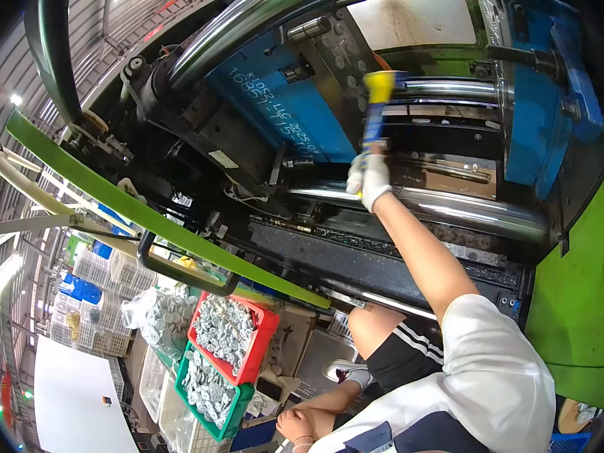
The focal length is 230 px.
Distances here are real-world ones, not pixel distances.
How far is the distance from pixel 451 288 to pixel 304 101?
1.367ft

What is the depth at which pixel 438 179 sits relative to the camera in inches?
29.12

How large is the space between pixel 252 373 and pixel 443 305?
0.559 m

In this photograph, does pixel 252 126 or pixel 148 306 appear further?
pixel 148 306

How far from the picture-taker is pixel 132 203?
8.15 inches

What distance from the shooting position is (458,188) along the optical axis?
68.9cm

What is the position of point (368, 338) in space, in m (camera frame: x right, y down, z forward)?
(0.156, 0.263, 0.483)

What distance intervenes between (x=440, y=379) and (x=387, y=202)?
0.285 metres

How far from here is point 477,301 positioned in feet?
0.796

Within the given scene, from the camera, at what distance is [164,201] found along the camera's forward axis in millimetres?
1482

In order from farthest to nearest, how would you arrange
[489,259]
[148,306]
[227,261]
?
[148,306] > [489,259] > [227,261]

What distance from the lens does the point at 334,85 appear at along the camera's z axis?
384mm

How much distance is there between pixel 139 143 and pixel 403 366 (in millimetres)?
1122

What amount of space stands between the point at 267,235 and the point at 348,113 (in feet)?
1.669

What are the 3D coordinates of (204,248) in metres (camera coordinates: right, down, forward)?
(-0.132, 0.029, 0.295)

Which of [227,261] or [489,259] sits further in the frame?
[489,259]

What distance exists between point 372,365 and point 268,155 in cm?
56.9

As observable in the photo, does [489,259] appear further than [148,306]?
No

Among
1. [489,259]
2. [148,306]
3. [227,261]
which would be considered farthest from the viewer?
[148,306]

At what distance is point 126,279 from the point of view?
2.077 meters

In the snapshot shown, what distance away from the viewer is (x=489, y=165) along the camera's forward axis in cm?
58.5

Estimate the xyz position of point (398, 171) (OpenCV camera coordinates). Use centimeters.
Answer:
(39.2, -22.6, 87.5)

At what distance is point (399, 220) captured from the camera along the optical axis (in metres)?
0.357
